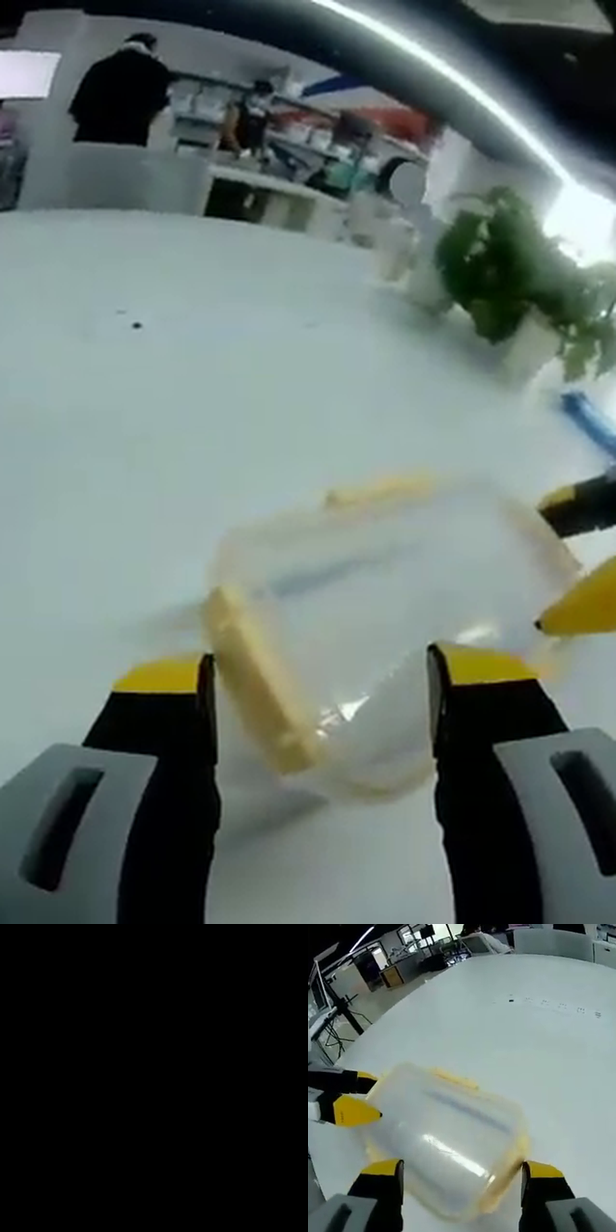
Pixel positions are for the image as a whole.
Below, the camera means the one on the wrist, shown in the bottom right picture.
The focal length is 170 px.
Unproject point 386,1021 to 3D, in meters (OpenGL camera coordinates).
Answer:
(-0.266, 0.202, -0.536)

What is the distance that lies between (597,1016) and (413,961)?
502.8 centimetres

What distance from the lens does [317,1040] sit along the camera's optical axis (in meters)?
0.713

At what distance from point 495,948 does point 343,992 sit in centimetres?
541.4

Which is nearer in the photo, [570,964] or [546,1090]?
[546,1090]

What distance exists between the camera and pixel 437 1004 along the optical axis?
0.478 m

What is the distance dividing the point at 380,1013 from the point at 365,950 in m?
3.579

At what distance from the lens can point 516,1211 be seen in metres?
0.127

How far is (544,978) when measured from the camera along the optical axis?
1.415ft

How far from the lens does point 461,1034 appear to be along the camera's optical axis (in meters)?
0.337

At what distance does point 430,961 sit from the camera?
12.773ft

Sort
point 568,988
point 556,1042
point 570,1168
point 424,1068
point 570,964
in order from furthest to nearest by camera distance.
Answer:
point 570,964, point 568,988, point 424,1068, point 556,1042, point 570,1168

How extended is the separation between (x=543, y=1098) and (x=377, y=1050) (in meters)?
0.413

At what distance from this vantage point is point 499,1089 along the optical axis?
229mm

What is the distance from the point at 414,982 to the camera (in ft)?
12.405

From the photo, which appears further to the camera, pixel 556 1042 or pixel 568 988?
pixel 568 988

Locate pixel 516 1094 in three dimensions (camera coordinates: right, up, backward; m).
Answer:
(0.073, -0.022, -0.216)
